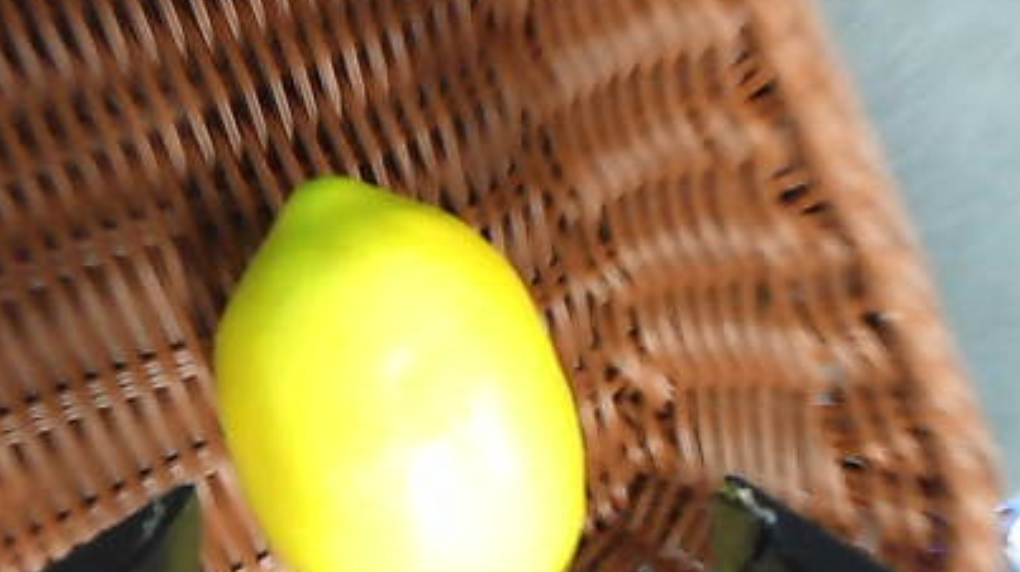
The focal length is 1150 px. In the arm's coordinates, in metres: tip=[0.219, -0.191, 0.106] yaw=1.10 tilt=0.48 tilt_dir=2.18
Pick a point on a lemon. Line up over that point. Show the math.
Lemon: at (401, 411)
Spot straight below the gripper: (391, 482)
Error right in the image ≈ 0.001 m
Error up in the image ≈ 0.011 m
Image right, in the arm's axes = (cos(yaw), sin(yaw)) = (cos(1.10), sin(1.10)) = (0.454, 0.891)
Image up, in the arm's axes = (-sin(yaw), cos(yaw)) = (-0.891, 0.454)
Move = error right * image right + error up * image up = 0.001 * (0.454, 0.891) + 0.011 * (-0.891, 0.454) = (-0.009, 0.006) m
New position = tip + move = (0.219, -0.191) + (-0.009, 0.006) = (0.210, -0.185) m
Distance to move = sqrt((-0.009)^2 + 0.006^2) = 0.011 m
Already lined up (within 0.02 m)? 0.011 < 0.02, so yes
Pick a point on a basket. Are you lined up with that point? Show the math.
Basket: at (692, 188)
Spot straight below the gripper: (391, 482)
Error right in the image ≈ 0.060 m
Error up in the image ≈ 0.050 m
Image right, in the arm's axes = (cos(yaw), sin(yaw)) = (cos(1.10), sin(1.10)) = (0.454, 0.891)
Image up, in the arm's axes = (-sin(yaw), cos(yaw)) = (-0.891, 0.454)
Move = error right * image right + error up * image up = 0.060 * (0.454, 0.891) + 0.050 * (-0.891, 0.454) = (-0.017, 0.076) m
New position = tip + move = (0.219, -0.191) + (-0.017, 0.076) = (0.202, -0.115) m
Distance to move = sqrt((-0.017)^2 + 0.076^2) = 0.078 m
Lined up (within 0.02 m)? 0.078 >= 0.02, so no
